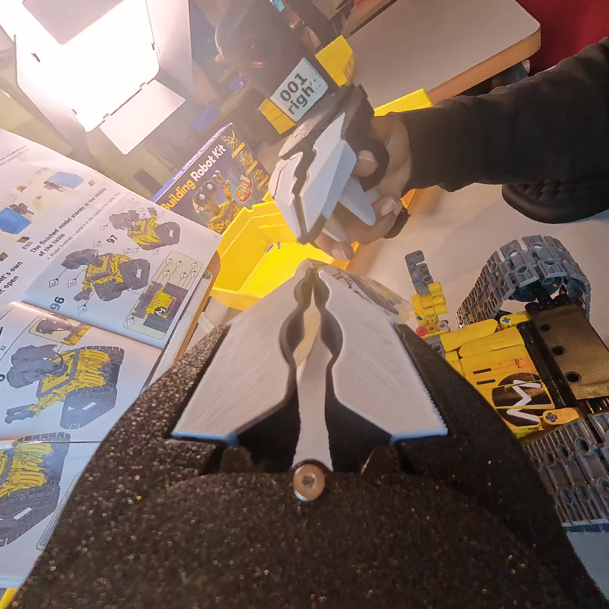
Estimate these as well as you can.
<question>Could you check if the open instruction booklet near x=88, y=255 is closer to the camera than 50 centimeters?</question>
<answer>yep</answer>
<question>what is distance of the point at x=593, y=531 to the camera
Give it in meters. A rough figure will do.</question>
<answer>0.17 meters from the camera.</answer>
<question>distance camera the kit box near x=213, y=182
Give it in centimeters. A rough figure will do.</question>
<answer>It's about 64 centimeters away.</answer>
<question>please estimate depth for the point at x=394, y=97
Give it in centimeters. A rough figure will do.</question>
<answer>Around 63 centimeters.</answer>
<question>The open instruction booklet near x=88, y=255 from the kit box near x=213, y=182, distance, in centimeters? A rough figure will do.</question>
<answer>Around 40 centimeters, point to point.</answer>
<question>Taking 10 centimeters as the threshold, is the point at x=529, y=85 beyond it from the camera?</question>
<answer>yep</answer>
